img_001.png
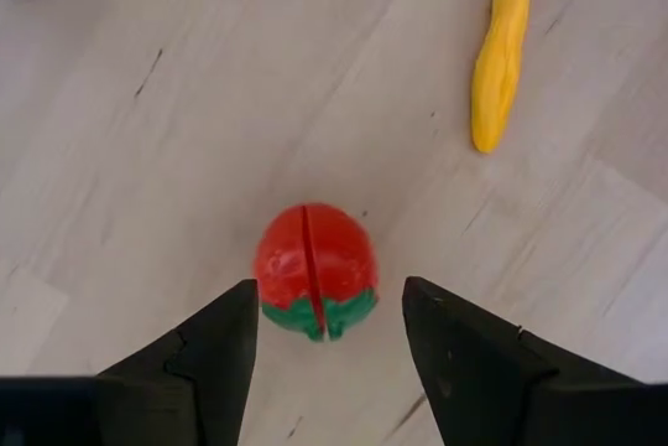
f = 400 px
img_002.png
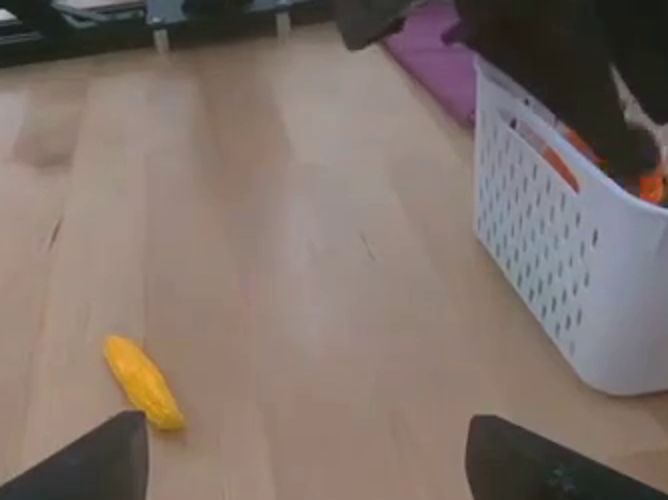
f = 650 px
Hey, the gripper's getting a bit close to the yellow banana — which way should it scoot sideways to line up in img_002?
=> left
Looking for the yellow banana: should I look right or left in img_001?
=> right
